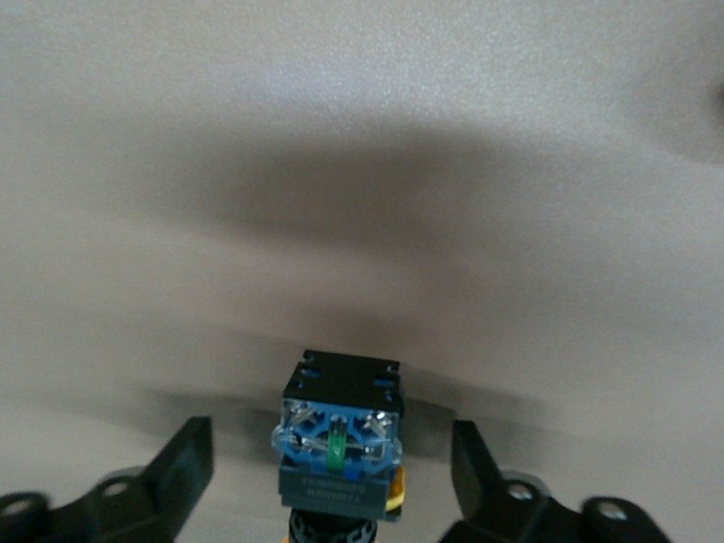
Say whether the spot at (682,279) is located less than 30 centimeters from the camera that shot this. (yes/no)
yes
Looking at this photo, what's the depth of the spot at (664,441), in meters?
It's roughly 0.147 meters from the lens.
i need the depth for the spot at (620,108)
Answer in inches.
Looks like 4.6 inches.
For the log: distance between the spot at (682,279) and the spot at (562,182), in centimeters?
Best guess: 4.8 centimeters.
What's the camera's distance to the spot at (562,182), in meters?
Around 0.124 meters.
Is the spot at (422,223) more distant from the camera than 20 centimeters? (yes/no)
no
